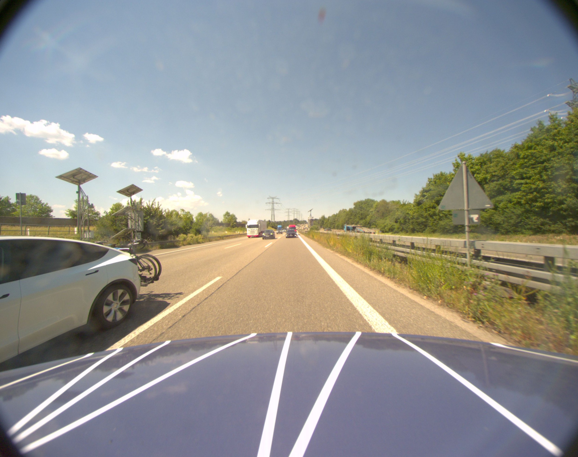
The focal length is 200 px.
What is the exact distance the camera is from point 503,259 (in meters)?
4.03

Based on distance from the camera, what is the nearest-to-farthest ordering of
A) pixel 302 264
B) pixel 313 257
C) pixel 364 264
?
pixel 364 264 < pixel 302 264 < pixel 313 257

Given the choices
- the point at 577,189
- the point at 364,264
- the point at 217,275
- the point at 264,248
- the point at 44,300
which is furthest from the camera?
the point at 577,189

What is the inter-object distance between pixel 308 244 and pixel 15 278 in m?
19.0

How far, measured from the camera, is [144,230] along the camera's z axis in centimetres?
2403

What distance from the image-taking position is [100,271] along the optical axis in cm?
344

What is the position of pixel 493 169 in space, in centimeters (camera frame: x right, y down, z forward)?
(2847, -863, 2844)

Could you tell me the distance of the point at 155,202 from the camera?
1090 inches

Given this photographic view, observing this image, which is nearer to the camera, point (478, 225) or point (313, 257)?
point (478, 225)

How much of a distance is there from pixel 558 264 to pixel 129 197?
2779 centimetres

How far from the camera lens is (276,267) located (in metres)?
8.87

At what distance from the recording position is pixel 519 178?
24405mm

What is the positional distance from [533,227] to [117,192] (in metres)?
42.9

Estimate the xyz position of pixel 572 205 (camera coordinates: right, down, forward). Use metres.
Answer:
(26.60, -2.36, 19.09)

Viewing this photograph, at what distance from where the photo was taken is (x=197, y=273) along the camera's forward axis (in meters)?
8.24

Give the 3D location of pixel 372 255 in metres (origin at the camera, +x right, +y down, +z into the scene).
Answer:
(3.40, 1.01, 8.41)

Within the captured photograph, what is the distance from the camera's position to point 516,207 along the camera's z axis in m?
24.2

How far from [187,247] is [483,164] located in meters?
43.7

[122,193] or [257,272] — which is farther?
[122,193]

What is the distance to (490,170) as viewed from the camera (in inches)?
1136

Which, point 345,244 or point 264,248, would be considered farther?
point 264,248

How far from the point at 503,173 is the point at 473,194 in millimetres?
33900

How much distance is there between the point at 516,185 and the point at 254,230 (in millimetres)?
39290
